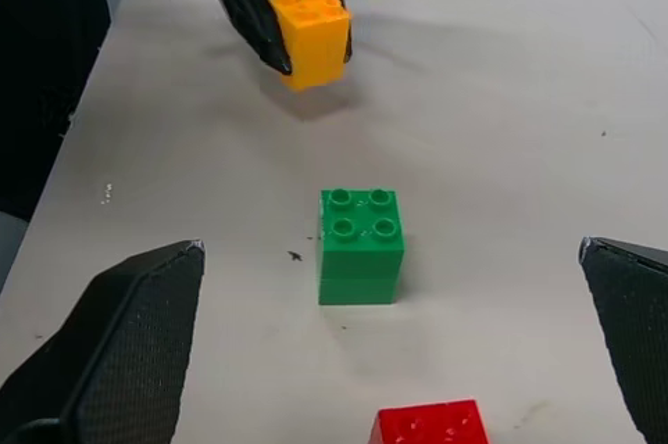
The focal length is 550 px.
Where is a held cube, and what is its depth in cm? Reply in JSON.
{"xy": [309, 29], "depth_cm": 26.8}
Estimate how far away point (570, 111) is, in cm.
31.3
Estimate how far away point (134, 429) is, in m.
0.068
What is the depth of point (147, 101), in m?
0.286
